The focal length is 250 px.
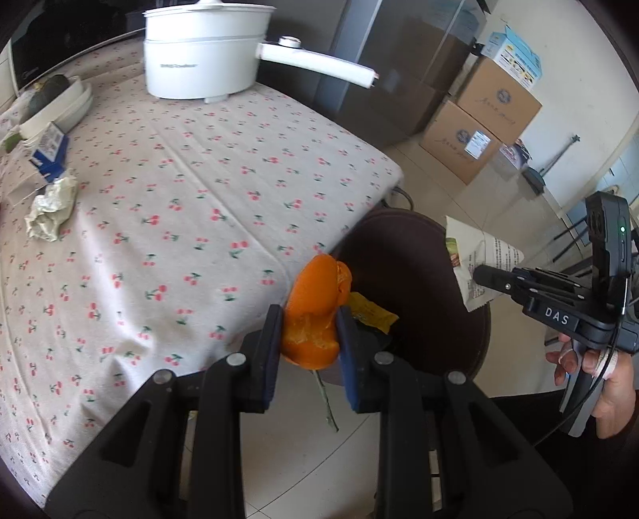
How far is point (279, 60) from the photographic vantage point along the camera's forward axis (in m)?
0.322

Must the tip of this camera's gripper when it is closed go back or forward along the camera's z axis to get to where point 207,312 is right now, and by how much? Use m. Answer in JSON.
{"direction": "forward", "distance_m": 0.034}

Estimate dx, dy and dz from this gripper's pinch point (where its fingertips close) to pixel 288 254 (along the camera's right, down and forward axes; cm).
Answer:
(-1.7, -3.2, 7.5)

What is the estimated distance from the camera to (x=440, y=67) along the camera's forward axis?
0.607 meters

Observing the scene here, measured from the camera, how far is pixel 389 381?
6.6 centimetres

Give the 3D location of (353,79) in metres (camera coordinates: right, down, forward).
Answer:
(0.075, -0.293, 0.339)

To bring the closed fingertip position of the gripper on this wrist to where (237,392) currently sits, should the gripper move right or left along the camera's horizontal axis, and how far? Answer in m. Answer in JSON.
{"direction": "left", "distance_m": 0.022}

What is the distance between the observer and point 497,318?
645 millimetres

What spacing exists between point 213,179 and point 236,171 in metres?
0.029

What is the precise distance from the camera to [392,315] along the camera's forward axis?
47.2 centimetres

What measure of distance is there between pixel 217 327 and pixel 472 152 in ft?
3.982

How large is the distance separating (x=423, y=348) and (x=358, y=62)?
21.98 inches

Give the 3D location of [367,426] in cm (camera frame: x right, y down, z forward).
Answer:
(12.5, 37.6, 42.0)

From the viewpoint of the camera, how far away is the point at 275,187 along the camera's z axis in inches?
9.84

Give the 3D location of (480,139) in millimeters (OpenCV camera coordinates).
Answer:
(770, -504, 819)

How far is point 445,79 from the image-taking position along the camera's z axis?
73.4 centimetres

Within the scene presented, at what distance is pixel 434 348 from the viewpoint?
14.10 inches

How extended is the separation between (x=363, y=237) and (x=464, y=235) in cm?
16.8

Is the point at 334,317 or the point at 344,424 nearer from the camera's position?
the point at 334,317

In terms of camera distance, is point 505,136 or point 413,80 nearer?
point 413,80

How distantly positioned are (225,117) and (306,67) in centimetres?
16.4

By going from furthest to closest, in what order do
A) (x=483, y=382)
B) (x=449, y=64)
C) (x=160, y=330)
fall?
(x=449, y=64) → (x=483, y=382) → (x=160, y=330)

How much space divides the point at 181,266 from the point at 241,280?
5.1 centimetres

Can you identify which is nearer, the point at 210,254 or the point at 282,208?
the point at 210,254

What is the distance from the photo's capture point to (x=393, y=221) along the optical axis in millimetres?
334

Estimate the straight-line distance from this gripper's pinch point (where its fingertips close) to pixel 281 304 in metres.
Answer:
0.083

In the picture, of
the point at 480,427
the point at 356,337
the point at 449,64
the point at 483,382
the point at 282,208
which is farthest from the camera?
the point at 449,64
